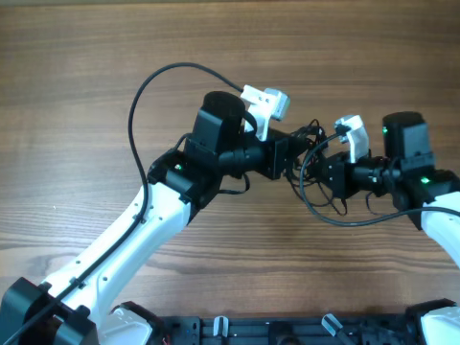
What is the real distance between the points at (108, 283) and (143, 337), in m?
0.256
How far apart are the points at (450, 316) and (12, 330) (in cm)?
56.1
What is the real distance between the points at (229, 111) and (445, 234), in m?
0.312
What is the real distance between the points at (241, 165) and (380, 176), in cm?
22.4
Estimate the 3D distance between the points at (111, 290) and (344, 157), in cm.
43.7
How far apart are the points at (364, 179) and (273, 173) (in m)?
0.157
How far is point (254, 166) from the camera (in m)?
0.653
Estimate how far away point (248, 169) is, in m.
0.652
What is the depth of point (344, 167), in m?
0.694
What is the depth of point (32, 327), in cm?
45.2
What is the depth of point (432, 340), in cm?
64.9
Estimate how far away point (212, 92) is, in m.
0.586
